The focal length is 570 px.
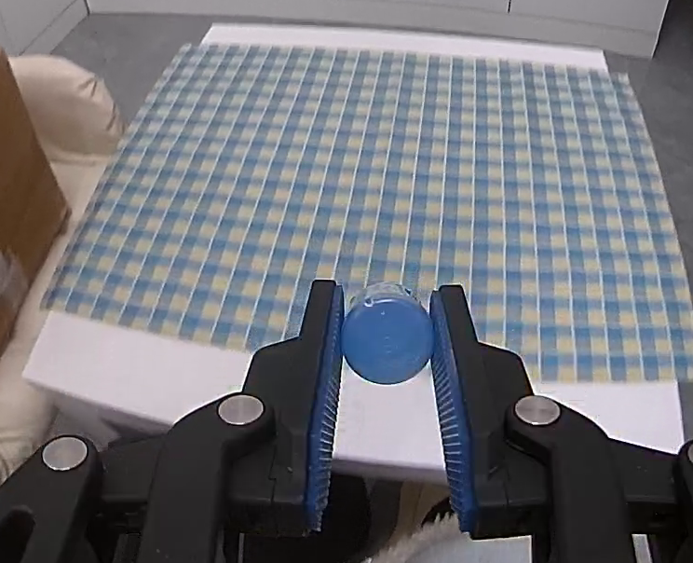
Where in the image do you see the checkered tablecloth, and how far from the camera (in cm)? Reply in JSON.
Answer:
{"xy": [376, 171], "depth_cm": 56.7}

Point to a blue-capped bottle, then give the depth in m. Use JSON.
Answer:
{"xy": [387, 336], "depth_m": 0.113}

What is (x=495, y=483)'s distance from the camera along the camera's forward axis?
0.072m

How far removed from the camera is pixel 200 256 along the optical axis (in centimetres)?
51.9

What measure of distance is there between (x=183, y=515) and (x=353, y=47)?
711mm

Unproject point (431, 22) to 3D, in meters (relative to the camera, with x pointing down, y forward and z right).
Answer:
(-0.711, 1.468, 0.236)

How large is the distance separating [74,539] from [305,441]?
0.035m

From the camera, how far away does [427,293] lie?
0.487 meters

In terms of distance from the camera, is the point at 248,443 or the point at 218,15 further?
the point at 218,15

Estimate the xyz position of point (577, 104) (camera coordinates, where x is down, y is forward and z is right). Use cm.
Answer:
(-19.9, 61.3, 27.2)

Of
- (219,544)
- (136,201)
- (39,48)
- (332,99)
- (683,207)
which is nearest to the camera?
(219,544)

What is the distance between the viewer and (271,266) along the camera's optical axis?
0.511m

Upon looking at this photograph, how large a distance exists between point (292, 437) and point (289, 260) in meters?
0.437

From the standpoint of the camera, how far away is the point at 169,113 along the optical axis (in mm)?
635

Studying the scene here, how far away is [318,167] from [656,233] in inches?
13.63

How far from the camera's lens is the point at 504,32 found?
143.9cm

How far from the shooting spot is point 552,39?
4.657ft

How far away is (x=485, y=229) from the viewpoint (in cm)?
52.0

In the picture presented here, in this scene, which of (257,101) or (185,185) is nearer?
(185,185)
